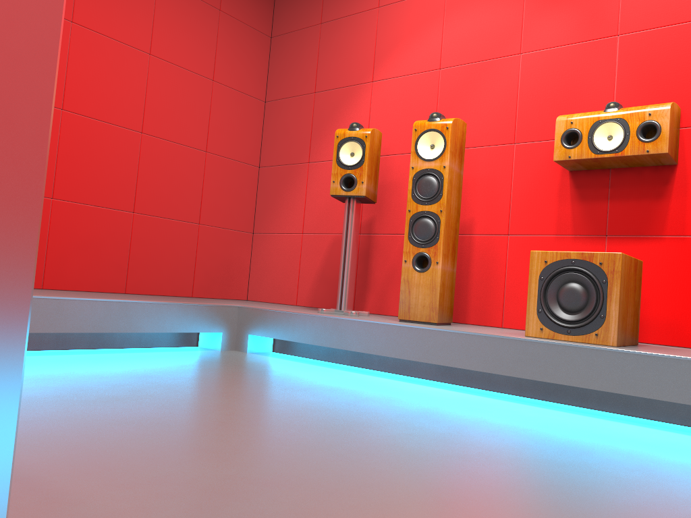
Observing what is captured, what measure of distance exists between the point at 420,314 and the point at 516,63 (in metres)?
1.51

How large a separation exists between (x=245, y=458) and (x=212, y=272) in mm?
2998

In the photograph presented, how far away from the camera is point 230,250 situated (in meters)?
4.30

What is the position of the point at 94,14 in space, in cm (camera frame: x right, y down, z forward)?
(-145, -141, 345)

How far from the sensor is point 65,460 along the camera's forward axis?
46.0 inches

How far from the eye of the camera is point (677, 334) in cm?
268

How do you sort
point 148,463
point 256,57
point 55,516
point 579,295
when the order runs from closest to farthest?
point 55,516
point 148,463
point 579,295
point 256,57

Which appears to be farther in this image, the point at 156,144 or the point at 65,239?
the point at 156,144

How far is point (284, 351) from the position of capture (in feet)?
11.0

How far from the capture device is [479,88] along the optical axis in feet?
11.2

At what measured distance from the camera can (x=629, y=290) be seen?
2391 mm

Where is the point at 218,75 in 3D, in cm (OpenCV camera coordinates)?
(-88, -128, 417)

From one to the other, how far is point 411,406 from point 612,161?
1.58m

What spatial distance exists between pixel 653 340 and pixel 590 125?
3.38ft

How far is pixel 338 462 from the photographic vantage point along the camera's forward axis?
1309 millimetres

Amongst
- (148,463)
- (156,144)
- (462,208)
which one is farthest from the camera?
(156,144)

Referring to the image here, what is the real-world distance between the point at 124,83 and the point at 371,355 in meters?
2.22

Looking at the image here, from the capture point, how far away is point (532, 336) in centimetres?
247

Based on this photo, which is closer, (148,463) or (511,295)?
(148,463)

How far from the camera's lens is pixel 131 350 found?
116 inches

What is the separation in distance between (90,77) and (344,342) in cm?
214

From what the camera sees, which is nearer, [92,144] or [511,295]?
[511,295]

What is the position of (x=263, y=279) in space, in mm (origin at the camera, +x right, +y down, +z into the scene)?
(-596, 150, 4348)
